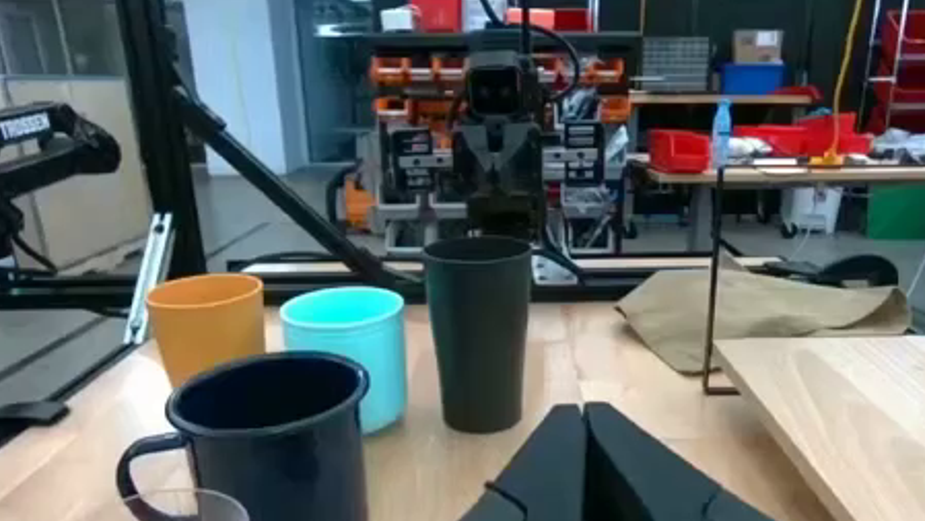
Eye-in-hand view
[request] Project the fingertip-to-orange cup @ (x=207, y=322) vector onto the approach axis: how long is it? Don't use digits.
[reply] thirty-one centimetres
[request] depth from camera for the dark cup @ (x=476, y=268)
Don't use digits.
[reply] forty-two centimetres
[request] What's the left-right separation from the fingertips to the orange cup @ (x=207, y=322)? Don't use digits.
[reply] left by twenty-one centimetres
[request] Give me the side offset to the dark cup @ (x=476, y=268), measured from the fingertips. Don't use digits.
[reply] left by three centimetres
